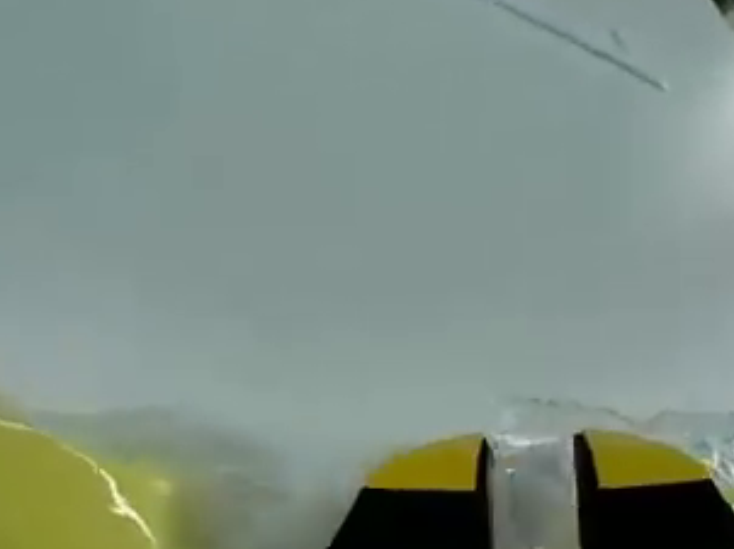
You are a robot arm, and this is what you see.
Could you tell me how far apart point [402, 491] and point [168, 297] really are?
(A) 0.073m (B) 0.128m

(A)

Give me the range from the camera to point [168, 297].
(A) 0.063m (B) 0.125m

(B)

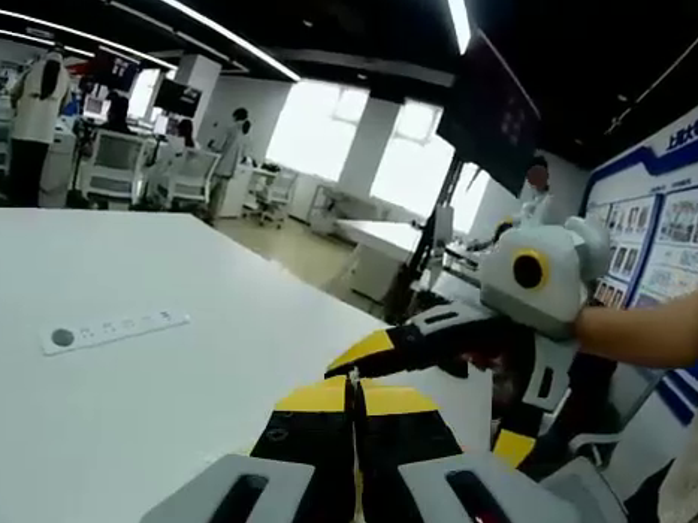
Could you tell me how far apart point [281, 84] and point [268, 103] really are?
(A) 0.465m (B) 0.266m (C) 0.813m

(A)

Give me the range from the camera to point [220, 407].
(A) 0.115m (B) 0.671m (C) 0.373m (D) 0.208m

(C)

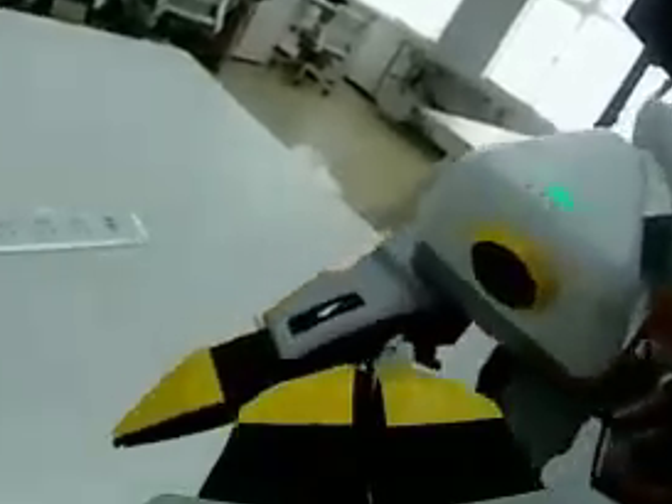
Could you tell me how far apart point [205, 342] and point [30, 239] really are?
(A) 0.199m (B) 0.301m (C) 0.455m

(A)

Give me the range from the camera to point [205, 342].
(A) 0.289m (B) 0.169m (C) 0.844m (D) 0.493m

(D)

